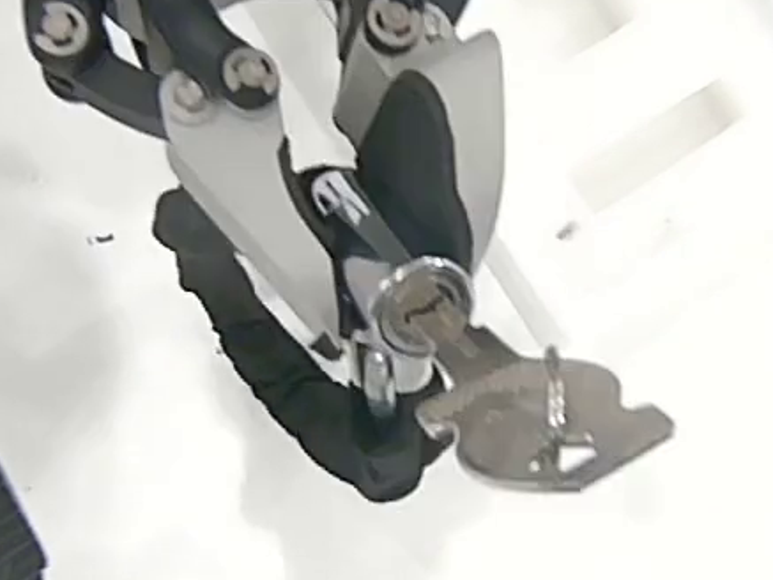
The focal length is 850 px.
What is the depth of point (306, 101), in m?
0.42
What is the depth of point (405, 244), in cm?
15.9
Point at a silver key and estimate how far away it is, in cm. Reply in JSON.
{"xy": [547, 421], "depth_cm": 11.5}
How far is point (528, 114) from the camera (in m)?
0.41
